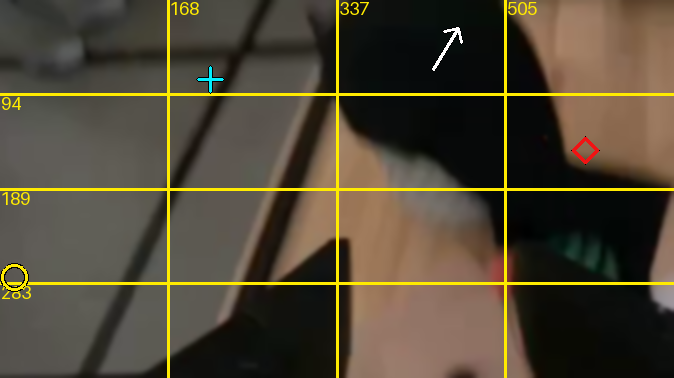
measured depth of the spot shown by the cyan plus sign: 2.25m
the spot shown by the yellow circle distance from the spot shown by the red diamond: 2.07m
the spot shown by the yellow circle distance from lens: 2.04m
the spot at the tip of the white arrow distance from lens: 0.38m
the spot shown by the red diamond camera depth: 0.51m
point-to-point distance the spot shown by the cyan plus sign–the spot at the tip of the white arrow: 1.99m
